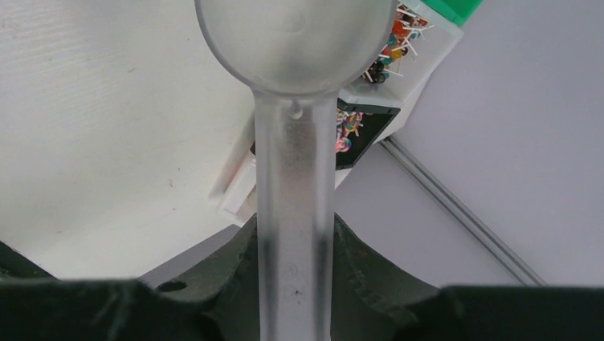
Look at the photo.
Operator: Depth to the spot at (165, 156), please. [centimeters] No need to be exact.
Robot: 39
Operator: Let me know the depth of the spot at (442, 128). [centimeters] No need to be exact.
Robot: 71
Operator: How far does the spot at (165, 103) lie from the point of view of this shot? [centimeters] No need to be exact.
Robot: 34
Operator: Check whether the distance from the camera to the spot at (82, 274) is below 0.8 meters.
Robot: yes
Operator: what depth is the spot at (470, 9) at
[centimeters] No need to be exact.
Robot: 42
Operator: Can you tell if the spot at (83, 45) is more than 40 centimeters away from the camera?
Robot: no
